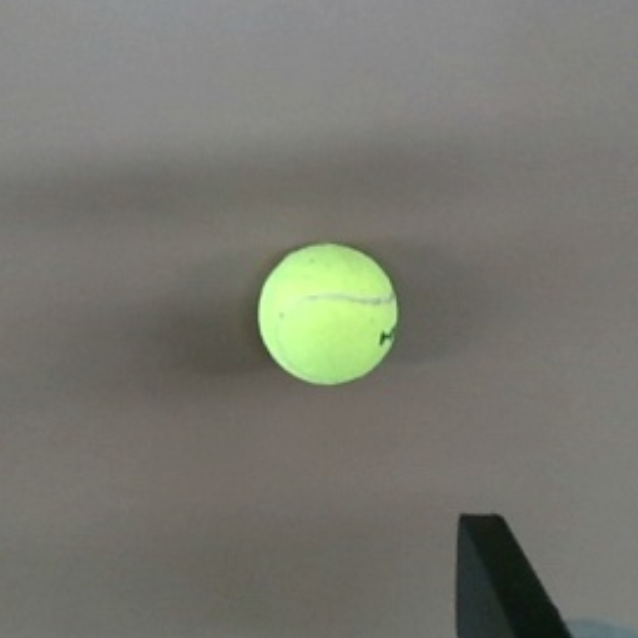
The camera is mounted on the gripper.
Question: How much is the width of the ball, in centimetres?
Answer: About 6.3 cm across.

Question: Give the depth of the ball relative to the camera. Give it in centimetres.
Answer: Looks like 40.7 cm.

